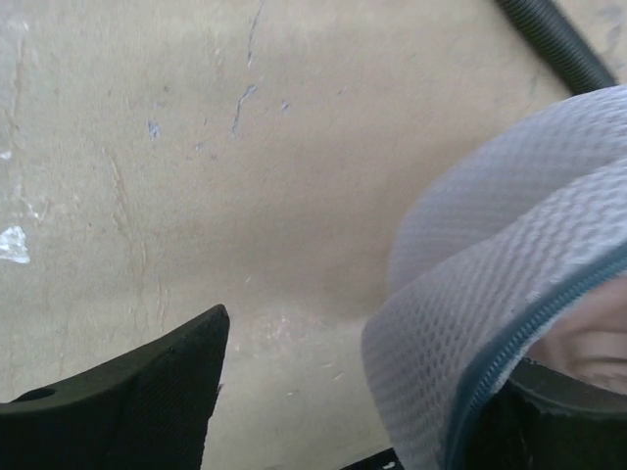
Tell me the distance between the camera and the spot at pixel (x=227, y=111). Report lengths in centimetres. about 23.2 centimeters
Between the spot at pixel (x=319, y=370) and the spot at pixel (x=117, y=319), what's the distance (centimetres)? about 11.8 centimeters
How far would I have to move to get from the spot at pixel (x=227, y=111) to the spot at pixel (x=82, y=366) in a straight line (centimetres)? about 15.1 centimeters
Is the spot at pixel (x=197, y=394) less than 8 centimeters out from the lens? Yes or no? no
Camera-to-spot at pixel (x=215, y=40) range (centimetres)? about 22.7 centimeters
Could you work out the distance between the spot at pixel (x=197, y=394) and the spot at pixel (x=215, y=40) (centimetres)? about 18.3 centimeters
